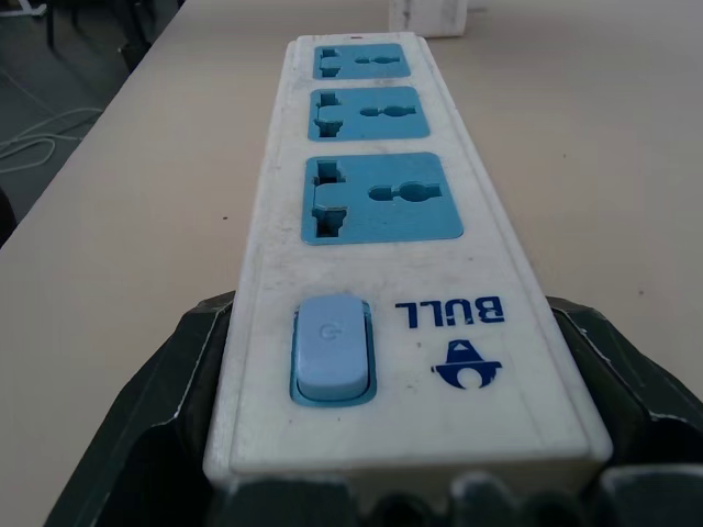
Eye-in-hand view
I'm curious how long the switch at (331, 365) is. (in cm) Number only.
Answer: 1.7
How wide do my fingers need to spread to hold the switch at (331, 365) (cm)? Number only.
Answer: 1.1
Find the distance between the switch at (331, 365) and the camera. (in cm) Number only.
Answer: 6.4
